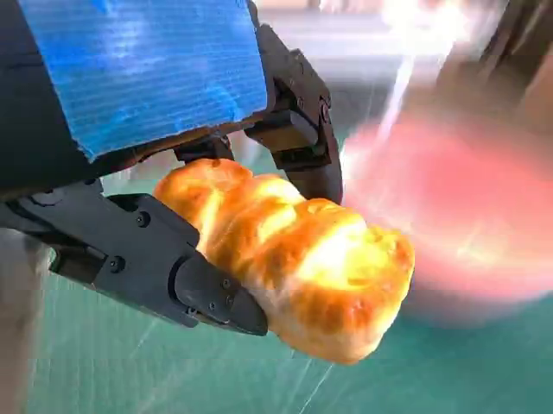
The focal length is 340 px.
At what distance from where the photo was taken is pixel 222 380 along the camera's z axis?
24.3 cm

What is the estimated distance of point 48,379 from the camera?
240 mm

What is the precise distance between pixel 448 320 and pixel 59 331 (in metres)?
0.319

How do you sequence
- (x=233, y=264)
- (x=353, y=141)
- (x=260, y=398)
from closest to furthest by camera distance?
(x=233, y=264) → (x=260, y=398) → (x=353, y=141)

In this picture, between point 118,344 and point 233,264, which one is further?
point 118,344

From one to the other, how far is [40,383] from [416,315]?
0.294 m

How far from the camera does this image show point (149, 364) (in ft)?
0.821

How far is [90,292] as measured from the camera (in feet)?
0.964

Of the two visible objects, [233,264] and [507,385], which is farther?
[507,385]

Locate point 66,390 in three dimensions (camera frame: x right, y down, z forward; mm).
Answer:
(-146, 127, 235)

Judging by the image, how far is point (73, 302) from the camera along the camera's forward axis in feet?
0.939

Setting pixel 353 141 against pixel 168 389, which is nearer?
pixel 168 389

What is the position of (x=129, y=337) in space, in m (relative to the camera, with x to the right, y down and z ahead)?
(-0.115, 0.101, 0.265)

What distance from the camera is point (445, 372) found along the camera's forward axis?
0.828ft

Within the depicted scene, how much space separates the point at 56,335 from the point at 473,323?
1.115 feet

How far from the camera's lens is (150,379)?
242 millimetres

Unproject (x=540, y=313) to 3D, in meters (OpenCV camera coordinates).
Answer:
(0.231, 0.091, 0.293)

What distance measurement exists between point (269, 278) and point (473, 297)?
222 millimetres

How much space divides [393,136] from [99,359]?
1.098 feet

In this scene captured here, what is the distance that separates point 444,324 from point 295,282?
9.43 inches

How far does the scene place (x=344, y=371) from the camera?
0.822 feet

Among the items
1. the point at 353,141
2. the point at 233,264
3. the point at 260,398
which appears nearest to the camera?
the point at 233,264

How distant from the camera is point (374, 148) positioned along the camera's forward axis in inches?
13.69
